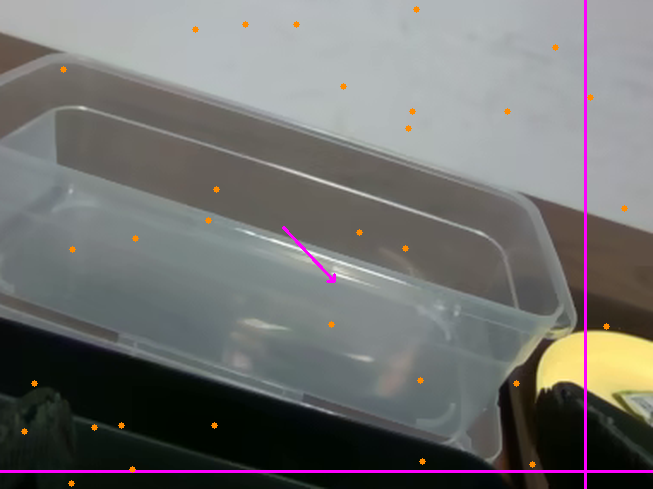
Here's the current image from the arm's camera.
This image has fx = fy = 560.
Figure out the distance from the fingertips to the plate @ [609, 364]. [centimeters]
Around 35.4 cm
